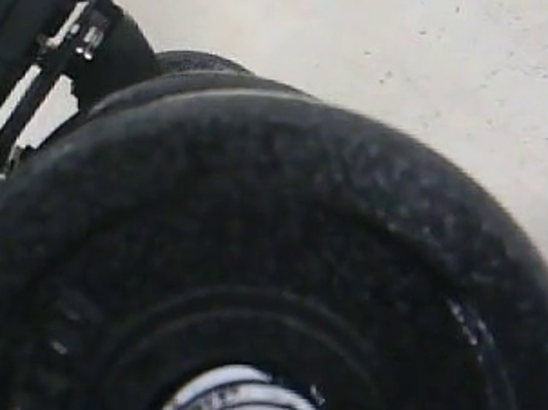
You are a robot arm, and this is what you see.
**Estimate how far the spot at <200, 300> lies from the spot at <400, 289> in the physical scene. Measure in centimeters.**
I'd say 2.1 centimeters.

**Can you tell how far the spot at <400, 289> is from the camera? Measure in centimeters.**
It's 9.6 centimeters away.

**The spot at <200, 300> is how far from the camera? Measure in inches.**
Depth: 3.7 inches.

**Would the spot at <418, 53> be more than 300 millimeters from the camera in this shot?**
Yes.

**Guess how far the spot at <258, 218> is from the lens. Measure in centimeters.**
Depth: 9.3 centimeters.

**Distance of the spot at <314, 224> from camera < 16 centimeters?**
Yes.

